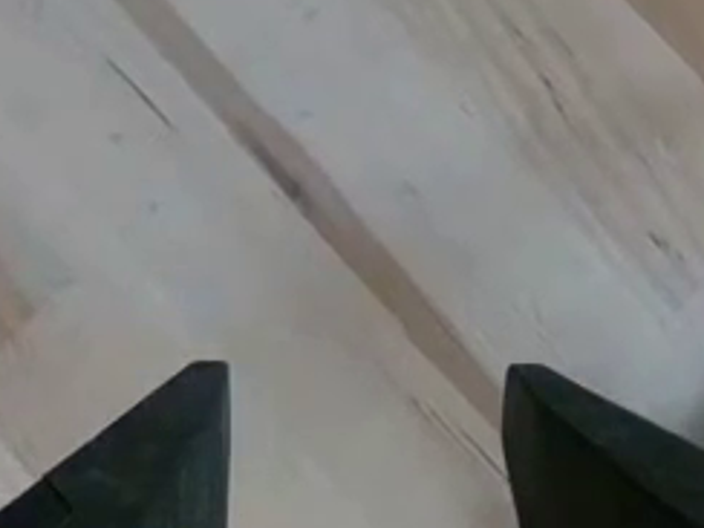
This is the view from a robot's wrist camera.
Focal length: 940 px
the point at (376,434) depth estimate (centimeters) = 22
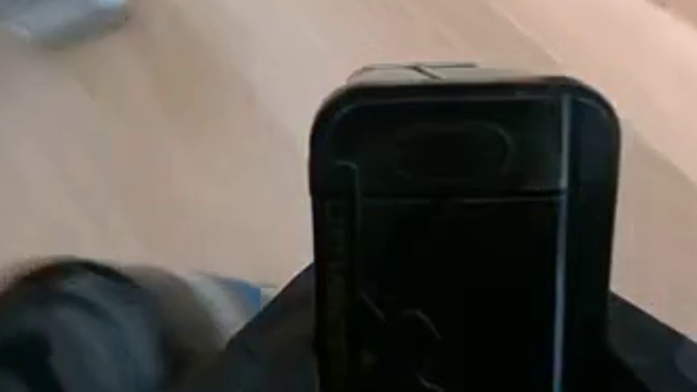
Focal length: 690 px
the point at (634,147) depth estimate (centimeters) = 20
